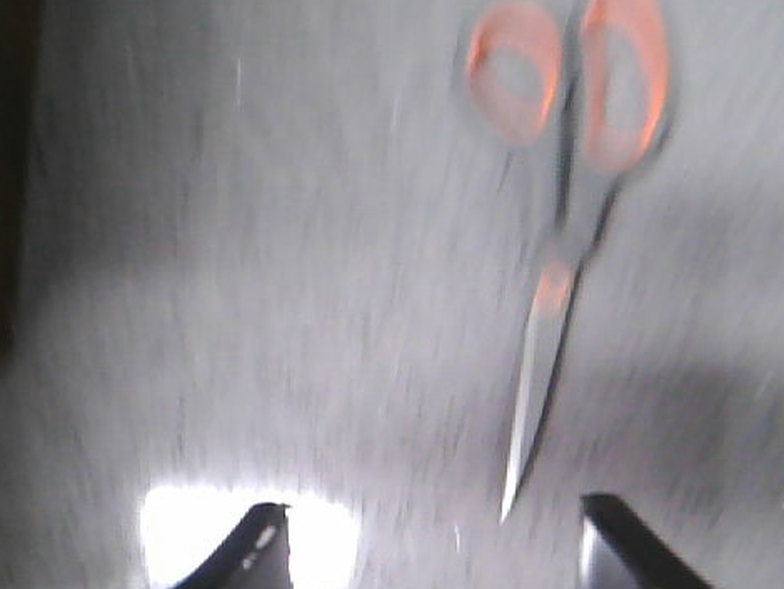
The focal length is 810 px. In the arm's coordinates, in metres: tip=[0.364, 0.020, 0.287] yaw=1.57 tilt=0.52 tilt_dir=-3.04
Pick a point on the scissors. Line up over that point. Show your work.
Scissors: pixel (599, 151)
Spot straight below the gripper: (467, 500)
Gap right in the picture: about 0.053 m
Gap up in the picture: about 0.123 m
Picture right, in the arm's axes = (cos(yaw), sin(yaw)) = (cos(1.57), sin(1.57)) = (0.001, 1.000)
Picture up, in the arm's axes = (-sin(yaw), cos(yaw)) = (-1.000, 0.001)
Move = gap right * picture right + gap up * picture up = 0.053 * (0.001, 1.000) + 0.123 * (-1.000, 0.001) = (-0.123, 0.053) m
Target = tip + move = (0.364, 0.020) + (-0.123, 0.053) = (0.241, 0.073) m
Distance to move = sqrt((-0.123)^2 + 0.053^2) = 0.134 m
Lined up to begin with (within 0.02 m)? 0.134 >= 0.02, so no
